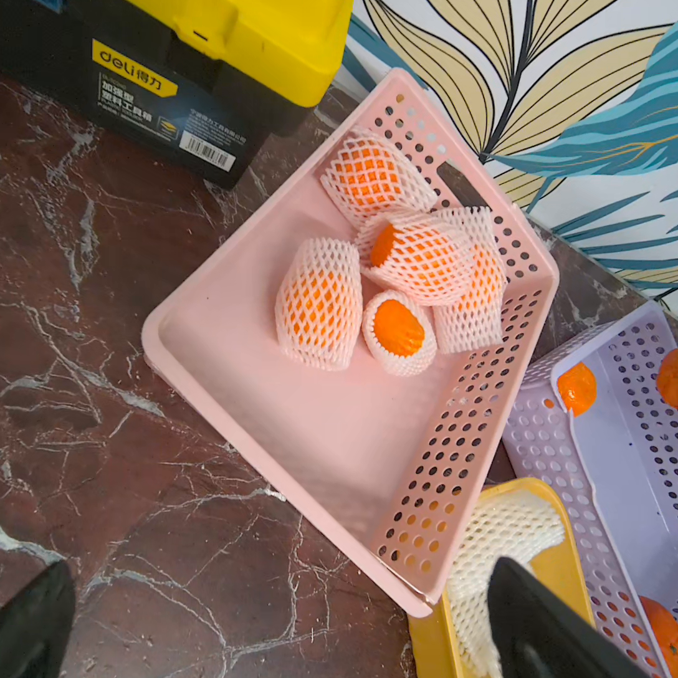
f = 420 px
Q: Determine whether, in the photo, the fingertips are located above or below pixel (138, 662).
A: above
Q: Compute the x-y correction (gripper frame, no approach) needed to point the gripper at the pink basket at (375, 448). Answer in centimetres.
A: 8.7 to the right, 16.5 down
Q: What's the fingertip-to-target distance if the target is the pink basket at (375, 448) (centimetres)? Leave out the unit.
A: 29.9
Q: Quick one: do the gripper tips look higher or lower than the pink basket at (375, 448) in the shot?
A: lower
